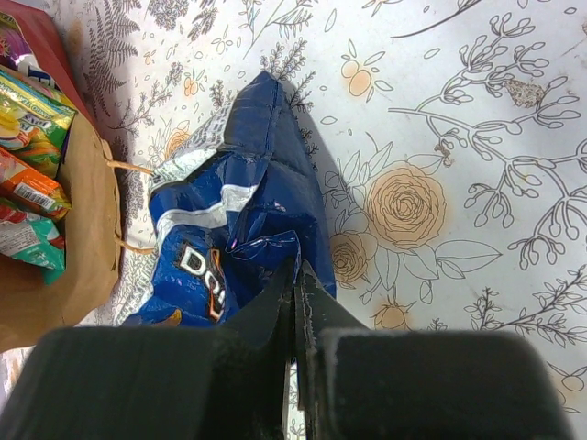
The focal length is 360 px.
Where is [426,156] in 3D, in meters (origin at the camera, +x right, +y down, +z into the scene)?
(0.058, -0.030, 0.158)

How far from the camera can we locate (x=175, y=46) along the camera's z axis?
271 millimetres

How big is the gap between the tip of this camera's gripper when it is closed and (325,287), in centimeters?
1.9

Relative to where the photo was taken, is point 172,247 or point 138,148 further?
point 138,148

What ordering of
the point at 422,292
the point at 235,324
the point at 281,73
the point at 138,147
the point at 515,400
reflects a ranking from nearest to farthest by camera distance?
the point at 515,400, the point at 235,324, the point at 422,292, the point at 281,73, the point at 138,147

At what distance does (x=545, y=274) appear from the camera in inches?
5.25

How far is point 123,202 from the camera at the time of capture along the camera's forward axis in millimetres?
336

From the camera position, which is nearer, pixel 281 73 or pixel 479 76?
pixel 479 76

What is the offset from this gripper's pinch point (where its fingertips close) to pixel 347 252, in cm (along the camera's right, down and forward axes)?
(2.7, -0.4, 3.8)

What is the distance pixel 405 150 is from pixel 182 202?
0.104 meters

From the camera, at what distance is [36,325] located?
0.338 metres

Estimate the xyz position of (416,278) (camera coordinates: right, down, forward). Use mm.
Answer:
(55, 25, 164)

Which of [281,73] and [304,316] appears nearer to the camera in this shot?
[304,316]

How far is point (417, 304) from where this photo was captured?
0.541ft

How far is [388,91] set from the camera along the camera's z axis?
6.61 inches

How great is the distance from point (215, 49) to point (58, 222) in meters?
0.323

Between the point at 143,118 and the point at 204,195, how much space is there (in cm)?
19.0

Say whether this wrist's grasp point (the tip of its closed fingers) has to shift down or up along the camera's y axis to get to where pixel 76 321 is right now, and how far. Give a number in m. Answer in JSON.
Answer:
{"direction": "down", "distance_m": 0.075}

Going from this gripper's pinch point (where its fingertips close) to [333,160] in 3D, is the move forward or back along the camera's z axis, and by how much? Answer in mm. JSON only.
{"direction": "forward", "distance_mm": 39}

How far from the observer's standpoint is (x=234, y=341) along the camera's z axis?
3.5 centimetres

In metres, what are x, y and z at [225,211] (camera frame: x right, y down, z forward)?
(-0.029, -0.005, 0.148)

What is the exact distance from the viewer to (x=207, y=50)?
247mm

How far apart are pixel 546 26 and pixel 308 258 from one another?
124 millimetres

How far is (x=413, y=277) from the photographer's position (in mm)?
166

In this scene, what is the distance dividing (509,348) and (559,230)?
124 mm

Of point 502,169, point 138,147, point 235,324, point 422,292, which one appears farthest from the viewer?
point 138,147

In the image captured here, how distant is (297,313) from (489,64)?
125 millimetres
